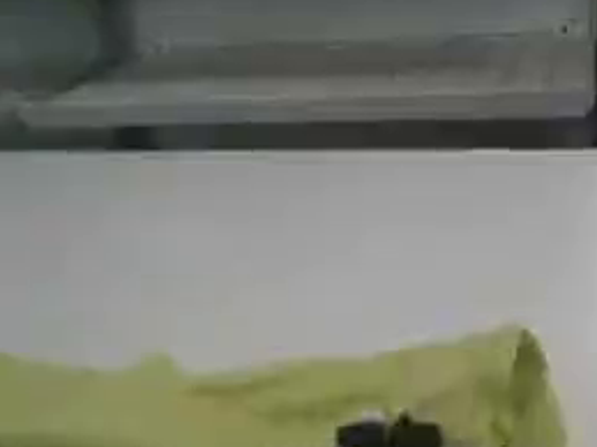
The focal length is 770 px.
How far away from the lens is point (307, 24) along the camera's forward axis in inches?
57.33

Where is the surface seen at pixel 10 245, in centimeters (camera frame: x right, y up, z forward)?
(-19.6, -1.6, 54.4)

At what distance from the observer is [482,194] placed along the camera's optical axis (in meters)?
0.516

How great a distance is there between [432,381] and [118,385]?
0.449 ft

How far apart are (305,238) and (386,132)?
974 mm

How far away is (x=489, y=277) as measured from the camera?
0.404 metres

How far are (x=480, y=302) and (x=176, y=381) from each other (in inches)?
6.04

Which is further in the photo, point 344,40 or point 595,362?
point 344,40

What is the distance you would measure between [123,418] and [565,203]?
313 mm

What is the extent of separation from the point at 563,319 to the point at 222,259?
0.210 metres

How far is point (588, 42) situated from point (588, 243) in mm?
920

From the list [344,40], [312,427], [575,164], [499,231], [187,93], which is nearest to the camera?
[312,427]

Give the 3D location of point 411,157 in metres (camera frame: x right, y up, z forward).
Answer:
(0.092, 0.052, 0.612)

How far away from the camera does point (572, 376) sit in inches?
12.19

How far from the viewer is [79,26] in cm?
146.9

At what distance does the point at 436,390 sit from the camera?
30.3 centimetres

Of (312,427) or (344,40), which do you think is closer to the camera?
(312,427)

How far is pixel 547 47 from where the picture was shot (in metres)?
1.221

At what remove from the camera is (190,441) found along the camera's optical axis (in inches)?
11.49

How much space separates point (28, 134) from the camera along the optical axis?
1.350 metres

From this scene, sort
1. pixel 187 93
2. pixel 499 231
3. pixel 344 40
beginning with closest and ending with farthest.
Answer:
pixel 499 231, pixel 187 93, pixel 344 40

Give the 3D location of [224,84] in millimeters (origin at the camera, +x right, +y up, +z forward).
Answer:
(-115, 223, 1272)

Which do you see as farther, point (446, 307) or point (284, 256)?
point (284, 256)
